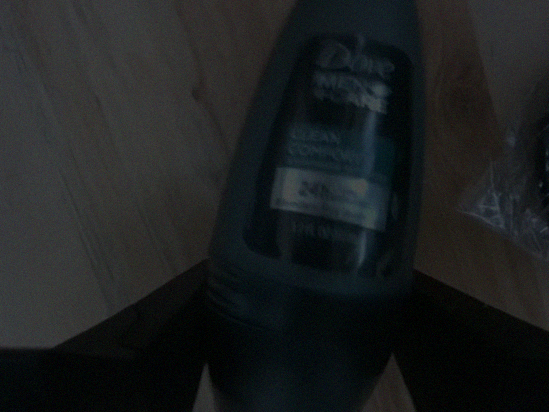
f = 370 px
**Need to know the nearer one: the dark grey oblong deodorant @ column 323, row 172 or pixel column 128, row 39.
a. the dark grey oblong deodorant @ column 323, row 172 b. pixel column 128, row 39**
a

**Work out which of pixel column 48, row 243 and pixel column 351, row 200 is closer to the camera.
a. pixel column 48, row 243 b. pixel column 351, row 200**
b

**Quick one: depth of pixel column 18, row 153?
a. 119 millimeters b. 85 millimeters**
a

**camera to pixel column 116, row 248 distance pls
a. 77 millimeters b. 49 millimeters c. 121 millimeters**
c

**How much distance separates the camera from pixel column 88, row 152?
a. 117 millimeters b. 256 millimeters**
a

